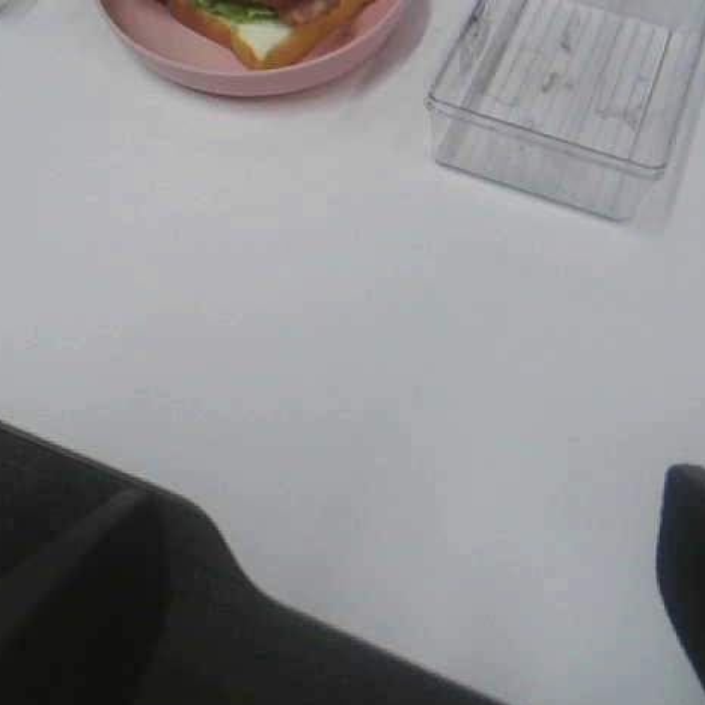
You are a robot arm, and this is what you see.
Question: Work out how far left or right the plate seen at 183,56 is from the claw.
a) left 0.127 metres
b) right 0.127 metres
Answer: a

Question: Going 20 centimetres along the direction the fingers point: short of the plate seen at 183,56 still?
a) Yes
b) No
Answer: a

